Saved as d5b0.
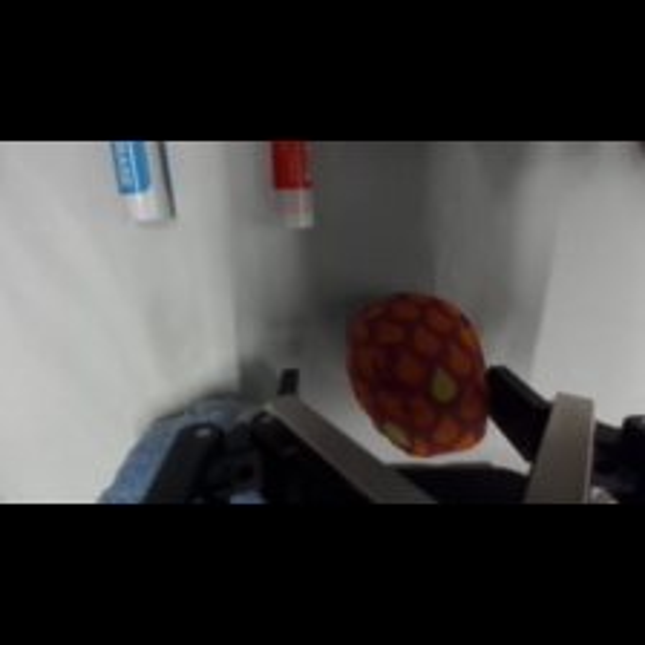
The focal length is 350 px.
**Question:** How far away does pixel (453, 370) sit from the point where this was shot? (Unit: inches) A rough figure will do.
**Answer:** ~5 inches

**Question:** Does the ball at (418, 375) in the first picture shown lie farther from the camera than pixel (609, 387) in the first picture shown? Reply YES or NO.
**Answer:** NO

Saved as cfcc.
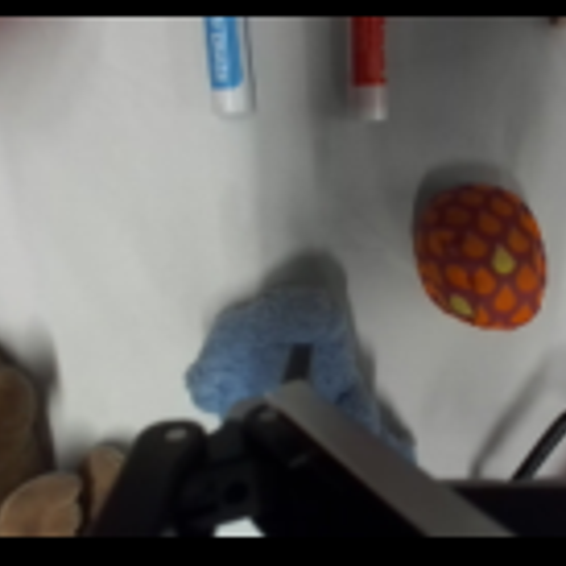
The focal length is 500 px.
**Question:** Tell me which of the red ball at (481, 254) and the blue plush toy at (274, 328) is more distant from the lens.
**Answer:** The blue plush toy

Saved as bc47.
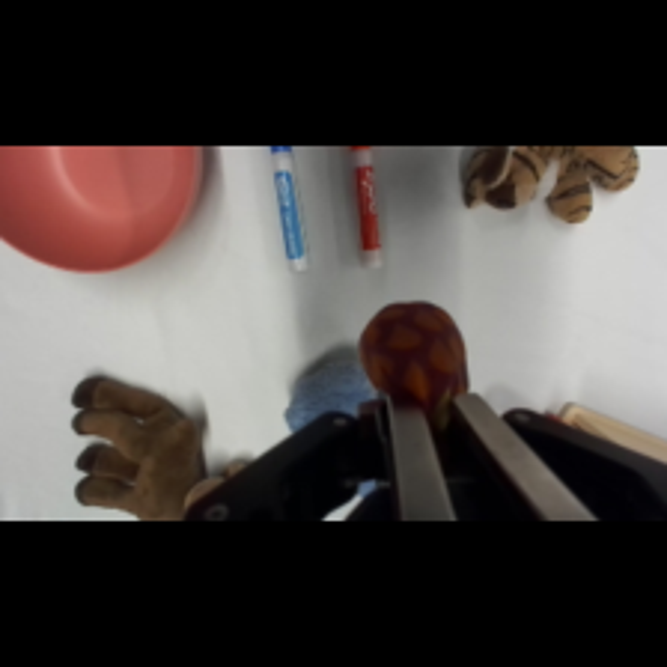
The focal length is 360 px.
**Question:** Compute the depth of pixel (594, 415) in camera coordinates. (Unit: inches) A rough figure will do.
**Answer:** ~14 inches

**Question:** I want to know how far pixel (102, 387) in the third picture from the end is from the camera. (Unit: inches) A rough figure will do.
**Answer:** ~7 inches

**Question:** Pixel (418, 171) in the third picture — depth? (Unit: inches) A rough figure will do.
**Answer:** ~12 inches

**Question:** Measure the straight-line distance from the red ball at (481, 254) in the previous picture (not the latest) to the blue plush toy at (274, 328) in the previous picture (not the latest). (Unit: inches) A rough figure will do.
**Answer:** ~4 inches

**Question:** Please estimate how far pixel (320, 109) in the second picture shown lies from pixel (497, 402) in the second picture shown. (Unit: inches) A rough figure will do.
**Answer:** ~8 inches

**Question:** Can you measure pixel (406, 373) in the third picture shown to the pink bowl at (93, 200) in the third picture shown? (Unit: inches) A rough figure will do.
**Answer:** ~13 inches

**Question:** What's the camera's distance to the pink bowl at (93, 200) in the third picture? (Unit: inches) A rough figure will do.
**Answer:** ~12 inches

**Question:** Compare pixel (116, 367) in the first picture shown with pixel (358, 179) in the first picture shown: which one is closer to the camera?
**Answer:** Pixel (358, 179) in the first picture shown

